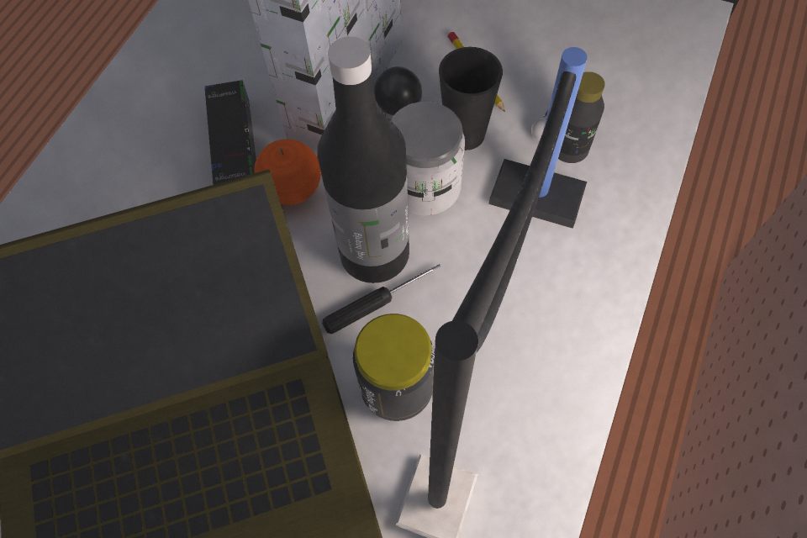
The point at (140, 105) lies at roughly 87 centimeters from the camera.
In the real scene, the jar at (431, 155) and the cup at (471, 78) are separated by 15 centimeters, point to point.
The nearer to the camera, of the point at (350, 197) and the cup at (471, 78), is the point at (350, 197).
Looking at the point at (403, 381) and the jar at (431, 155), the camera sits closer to the point at (403, 381).
